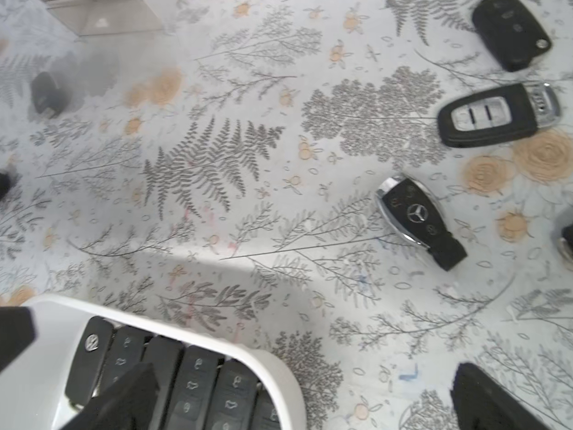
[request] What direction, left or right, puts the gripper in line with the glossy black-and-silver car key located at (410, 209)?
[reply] The glossy black-and-silver car key located at (410, 209) lies to the gripper's right.
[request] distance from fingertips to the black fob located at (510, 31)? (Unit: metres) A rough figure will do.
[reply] The black fob located at (510, 31) lies roughly 0.27m from the fingertips.
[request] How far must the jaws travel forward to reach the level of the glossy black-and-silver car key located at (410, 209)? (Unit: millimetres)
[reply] The glossy black-and-silver car key located at (410, 209) lies ahead of the gripper tips, along the gripper axis, by 133mm.
